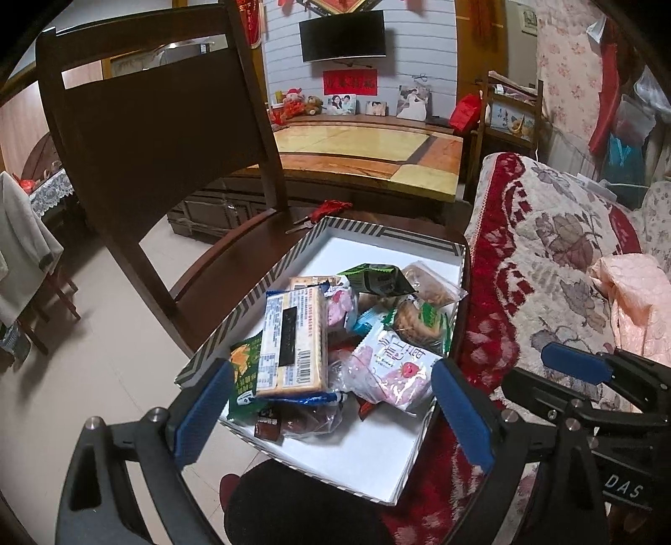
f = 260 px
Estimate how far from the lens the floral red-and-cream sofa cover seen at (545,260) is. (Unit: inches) approximately 14.3 in
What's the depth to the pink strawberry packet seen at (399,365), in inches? approximately 7.8 in
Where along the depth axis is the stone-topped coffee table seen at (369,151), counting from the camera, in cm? approximately 75.5 cm
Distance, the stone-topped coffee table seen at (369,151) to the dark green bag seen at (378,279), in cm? approximately 68.3 cm
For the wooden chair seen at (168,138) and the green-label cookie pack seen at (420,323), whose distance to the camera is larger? the wooden chair
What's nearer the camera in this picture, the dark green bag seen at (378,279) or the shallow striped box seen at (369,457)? the shallow striped box
